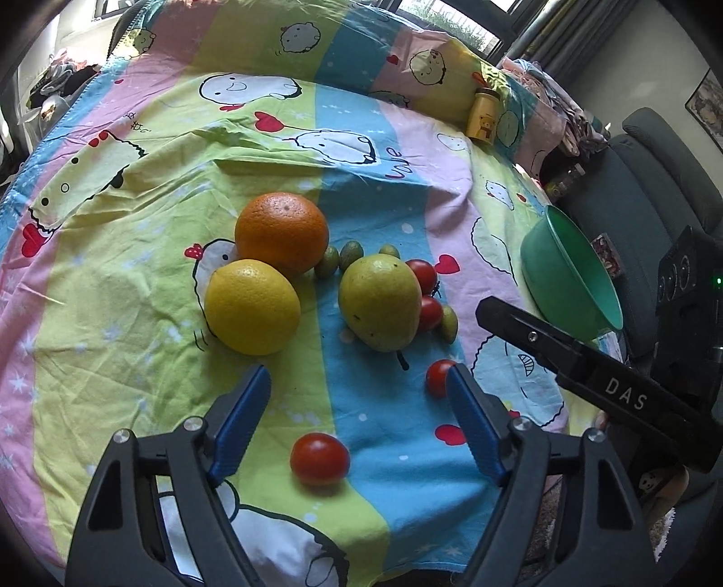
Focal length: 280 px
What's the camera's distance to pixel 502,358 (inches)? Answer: Roughly 8.6 in.
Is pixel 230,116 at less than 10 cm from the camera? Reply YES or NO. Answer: NO.
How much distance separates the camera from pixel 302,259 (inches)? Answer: Roughly 6.5 in.
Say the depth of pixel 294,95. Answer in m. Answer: Somewhere near 0.327 m.
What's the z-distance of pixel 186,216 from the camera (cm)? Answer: Maybe 15.7 cm.
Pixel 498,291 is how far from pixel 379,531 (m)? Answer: Somewhere around 0.223 m.
